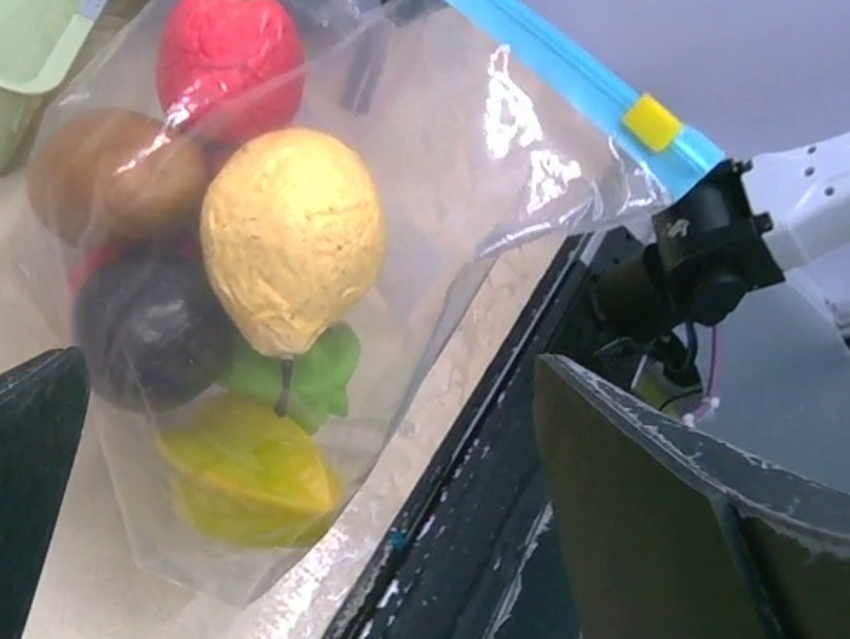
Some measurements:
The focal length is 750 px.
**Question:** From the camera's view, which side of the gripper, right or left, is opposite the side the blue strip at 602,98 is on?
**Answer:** left

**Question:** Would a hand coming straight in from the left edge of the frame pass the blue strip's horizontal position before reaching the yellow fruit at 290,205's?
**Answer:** no

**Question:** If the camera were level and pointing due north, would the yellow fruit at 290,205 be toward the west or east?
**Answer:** west

